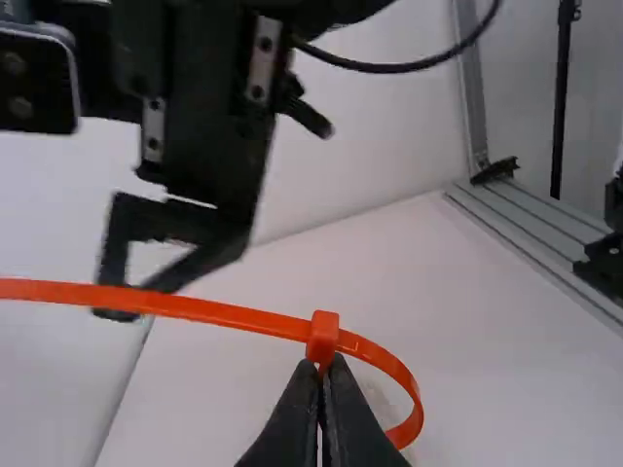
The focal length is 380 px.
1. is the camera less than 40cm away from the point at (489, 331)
no
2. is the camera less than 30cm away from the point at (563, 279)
no
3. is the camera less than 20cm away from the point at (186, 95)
yes
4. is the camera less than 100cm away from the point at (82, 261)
yes
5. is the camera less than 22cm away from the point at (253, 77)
yes
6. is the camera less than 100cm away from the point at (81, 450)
yes
